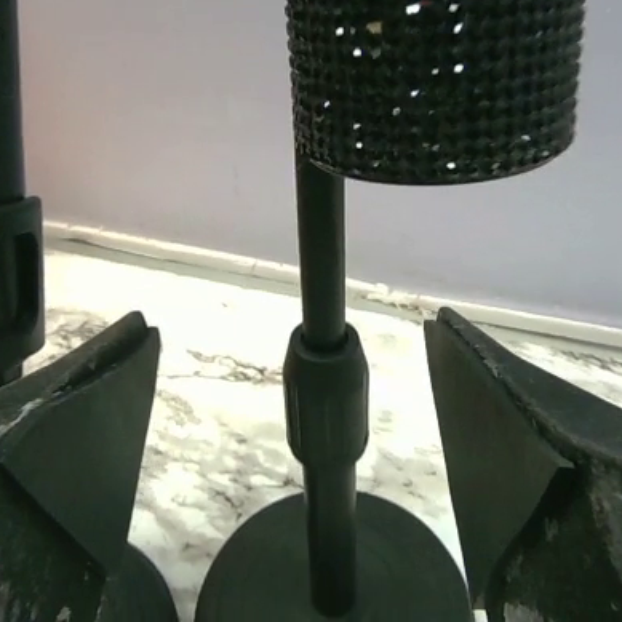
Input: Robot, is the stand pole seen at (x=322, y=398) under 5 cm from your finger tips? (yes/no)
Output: Yes
